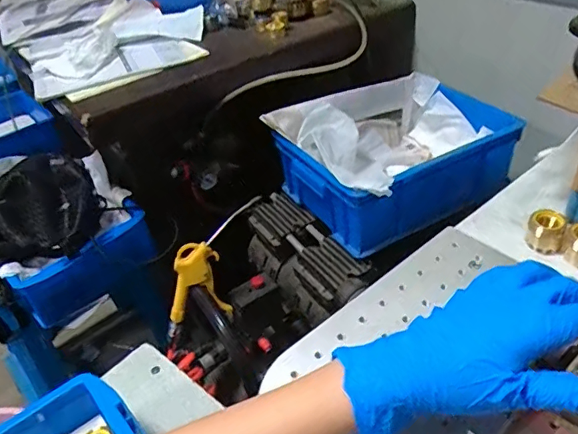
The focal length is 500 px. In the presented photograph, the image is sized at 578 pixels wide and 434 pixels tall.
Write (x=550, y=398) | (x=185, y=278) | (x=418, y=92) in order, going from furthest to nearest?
1. (x=418, y=92)
2. (x=185, y=278)
3. (x=550, y=398)

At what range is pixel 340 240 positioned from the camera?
31.82 inches

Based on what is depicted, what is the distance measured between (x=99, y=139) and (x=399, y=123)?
1.846ft

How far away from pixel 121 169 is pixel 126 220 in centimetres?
11.6

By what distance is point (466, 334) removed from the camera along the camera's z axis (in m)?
0.310

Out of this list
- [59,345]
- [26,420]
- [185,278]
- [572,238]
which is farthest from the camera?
[59,345]

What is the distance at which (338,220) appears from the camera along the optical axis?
2.654 ft

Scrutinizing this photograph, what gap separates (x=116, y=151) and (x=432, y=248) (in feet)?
2.099

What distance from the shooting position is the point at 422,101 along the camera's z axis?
3.165ft

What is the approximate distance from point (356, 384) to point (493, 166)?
26.16 inches

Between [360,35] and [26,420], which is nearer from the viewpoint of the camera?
[26,420]

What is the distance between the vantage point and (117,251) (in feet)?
2.852

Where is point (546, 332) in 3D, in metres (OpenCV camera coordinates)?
(0.151, 0.068, 0.297)

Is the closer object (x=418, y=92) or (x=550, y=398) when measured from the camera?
(x=550, y=398)

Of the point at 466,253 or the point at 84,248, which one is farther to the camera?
the point at 84,248

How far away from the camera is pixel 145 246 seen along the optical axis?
0.898 meters

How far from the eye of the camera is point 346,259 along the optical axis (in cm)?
82.4

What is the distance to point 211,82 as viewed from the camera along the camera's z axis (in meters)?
0.865

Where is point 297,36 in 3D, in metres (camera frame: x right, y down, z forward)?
(0.016, -0.340, 0.949)

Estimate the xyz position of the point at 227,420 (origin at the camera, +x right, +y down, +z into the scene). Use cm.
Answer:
(-3.6, 12.0, 29.6)

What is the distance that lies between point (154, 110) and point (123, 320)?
76.1 cm

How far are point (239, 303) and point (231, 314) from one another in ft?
0.084

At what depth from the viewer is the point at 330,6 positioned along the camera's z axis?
1004 millimetres
